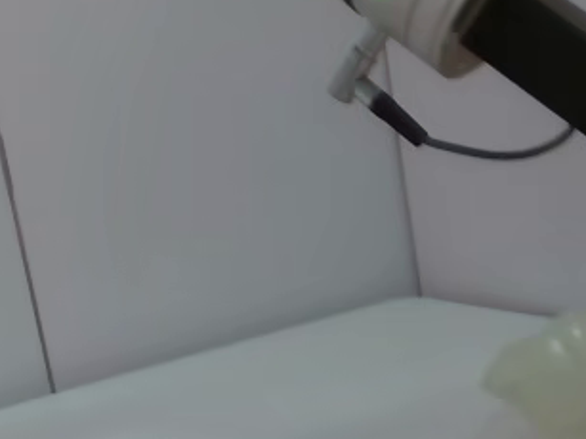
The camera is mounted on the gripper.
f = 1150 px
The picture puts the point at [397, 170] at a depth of 1087 mm.
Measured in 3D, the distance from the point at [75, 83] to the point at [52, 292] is 173 mm.
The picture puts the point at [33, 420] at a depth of 850 mm.
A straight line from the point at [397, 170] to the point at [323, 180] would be 77 mm long.
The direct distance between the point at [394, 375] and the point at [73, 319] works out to 284 mm.
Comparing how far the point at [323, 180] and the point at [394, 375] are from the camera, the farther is the point at [323, 180].
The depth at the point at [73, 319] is 953 mm.
